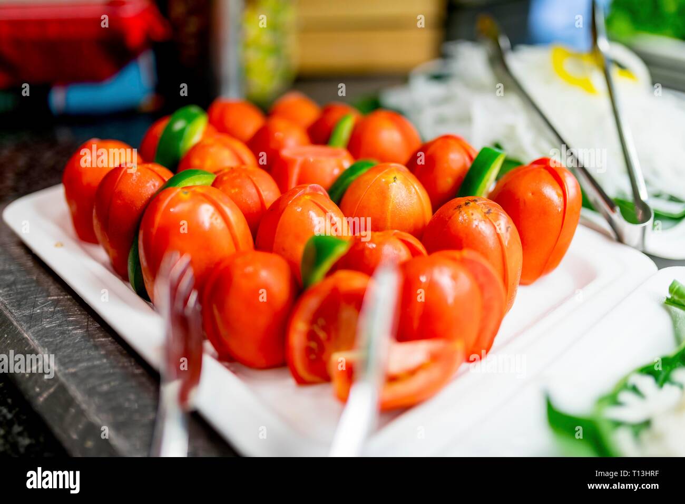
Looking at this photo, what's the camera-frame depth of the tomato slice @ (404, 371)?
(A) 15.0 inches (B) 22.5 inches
(A) 15.0 inches
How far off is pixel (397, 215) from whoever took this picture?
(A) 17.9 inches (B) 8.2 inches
(A) 17.9 inches
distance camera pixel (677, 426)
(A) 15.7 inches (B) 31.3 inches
(A) 15.7 inches
